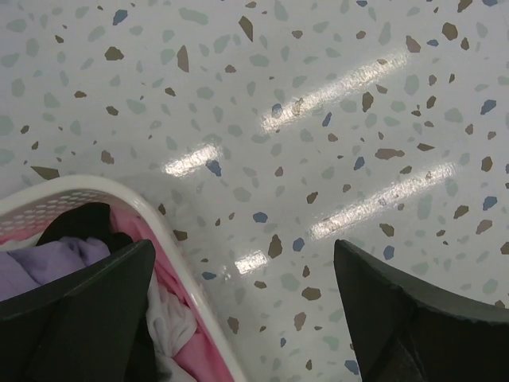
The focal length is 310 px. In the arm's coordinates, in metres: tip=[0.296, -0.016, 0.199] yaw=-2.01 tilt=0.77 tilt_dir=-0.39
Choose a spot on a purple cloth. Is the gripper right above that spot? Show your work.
Purple cloth: at (27, 268)
Going straight down, the gripper lands at: (257, 203)
Offset right in the image: about -0.178 m
Offset up in the image: about -0.043 m
Image right, in the arm's axes = (cos(yaw), sin(yaw)) = (cos(-2.01), sin(-2.01)) = (-0.425, -0.905)
Image up, in the arm's axes = (-sin(yaw), cos(yaw)) = (0.905, -0.425)
Move = offset right * image right + offset up * image up = -0.178 * (-0.425, -0.905) + (-0.043) * (0.905, -0.425) = (0.037, 0.179) m
New position = tip + move = (0.296, -0.016) + (0.037, 0.179) = (0.333, 0.163) m
Distance to move = sqrt(0.037^2 + 0.179^2) = 0.183 m
Lined up (within 0.02 m)? 0.183 >= 0.02, so no
